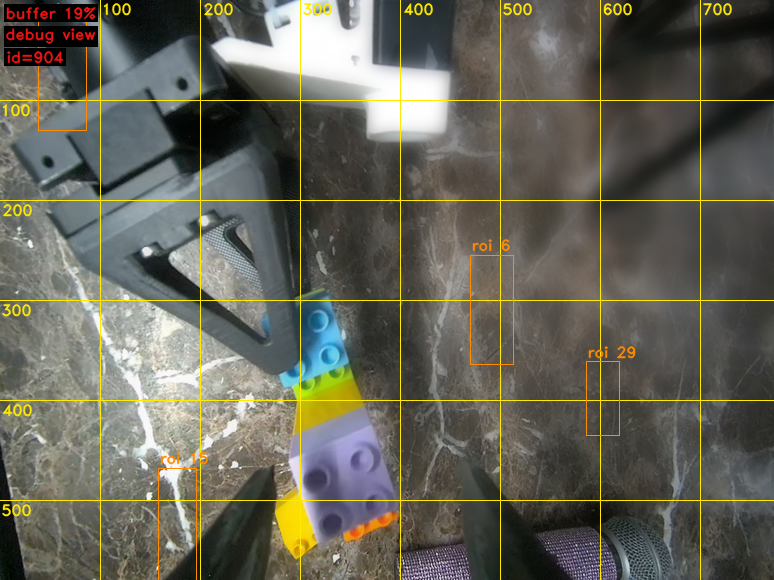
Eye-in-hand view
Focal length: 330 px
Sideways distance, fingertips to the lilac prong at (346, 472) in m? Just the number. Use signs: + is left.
+0.007
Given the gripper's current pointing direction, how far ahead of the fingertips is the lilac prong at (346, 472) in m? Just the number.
0.018
